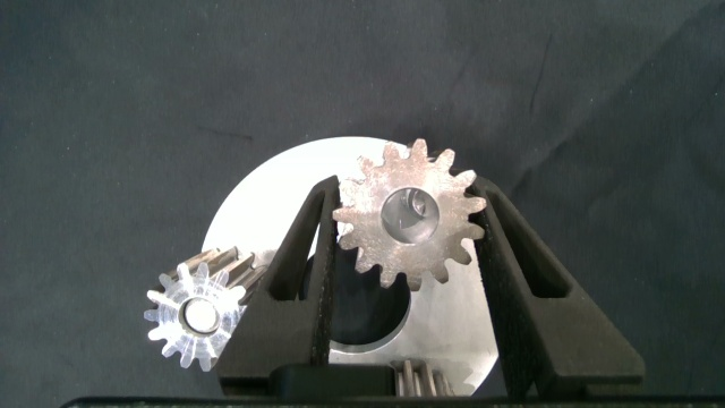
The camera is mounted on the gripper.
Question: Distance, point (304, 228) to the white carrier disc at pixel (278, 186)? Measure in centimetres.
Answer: 6.3 cm.

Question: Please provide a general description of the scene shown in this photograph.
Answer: A black two-fingered gripper is positioned above a pale metal plate that rests on a dark surface. A toothed metal gear is between the fingers, and further gears are visible at the left and near the bottom of the plate.

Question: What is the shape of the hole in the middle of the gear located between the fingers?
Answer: The hole in the middle of that gear is circular.

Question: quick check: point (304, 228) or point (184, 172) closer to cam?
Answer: Point (304, 228).

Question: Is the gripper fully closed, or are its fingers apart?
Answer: The gripper is not fully closed, as its fingers are apart with a gear between them.

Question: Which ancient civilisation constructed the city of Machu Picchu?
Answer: Machu Picchu was constructed by the Inca civilisation.

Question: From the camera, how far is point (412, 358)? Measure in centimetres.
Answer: 15.6 cm.

